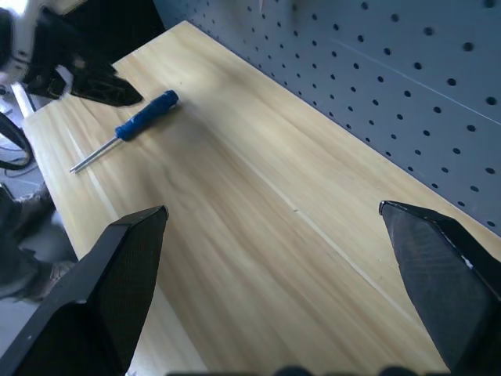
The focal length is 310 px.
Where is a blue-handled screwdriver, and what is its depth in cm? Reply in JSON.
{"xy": [159, 107], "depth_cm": 37.7}
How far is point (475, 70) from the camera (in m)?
0.181
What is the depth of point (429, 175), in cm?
26.5
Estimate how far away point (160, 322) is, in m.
0.247
